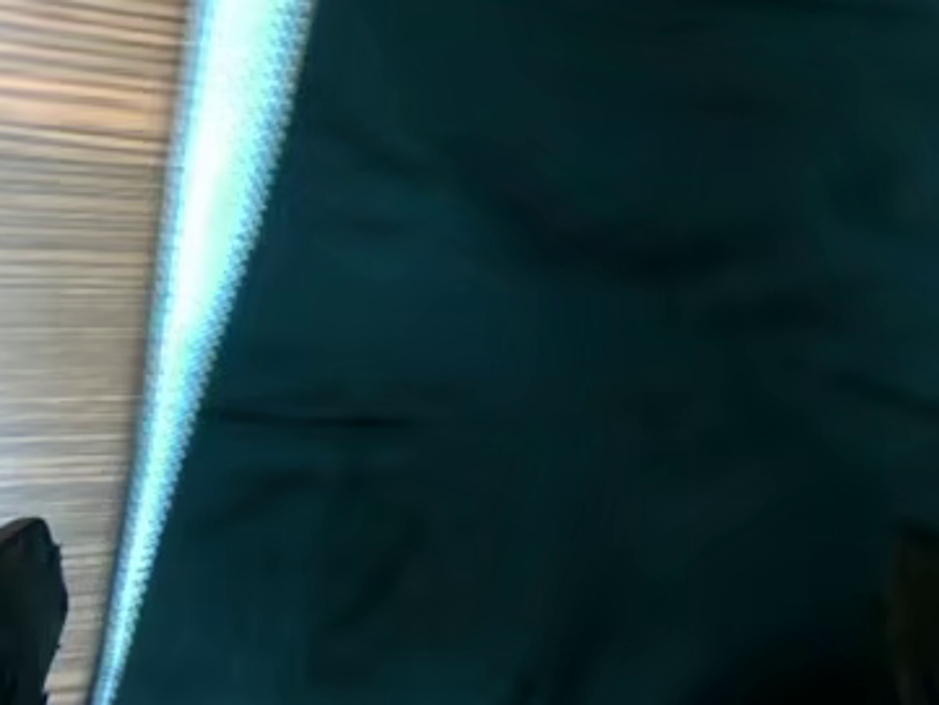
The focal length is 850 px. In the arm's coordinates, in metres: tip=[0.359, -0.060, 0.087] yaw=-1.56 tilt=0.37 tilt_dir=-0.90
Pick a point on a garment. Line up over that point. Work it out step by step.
Garment: at (784, 256)
Spot straight below the gripper: (339, 313)
Offset right in the picture ~ 0.116 m
Offset up in the picture ~ 0.006 m
Picture right, in the arm's axes = (cos(yaw), sin(yaw)) = (cos(-1.56), sin(-1.56)) = (0.011, -1.000)
Picture up, in the arm's axes = (-sin(yaw), cos(yaw)) = (1.000, 0.011)
Move = offset right * picture right + offset up * picture up = 0.116 * (0.011, -1.000) + 0.006 * (1.000, 0.011) = (0.007, -0.116) m
New position = tip + move = (0.359, -0.060) + (0.007, -0.116) = (0.366, -0.176) m
Length of the move = sqrt(0.007**2 + (-0.116)**2) = 0.116 m
Lined up before moving (within 0.02 m)? 0.116 >= 0.02, so no
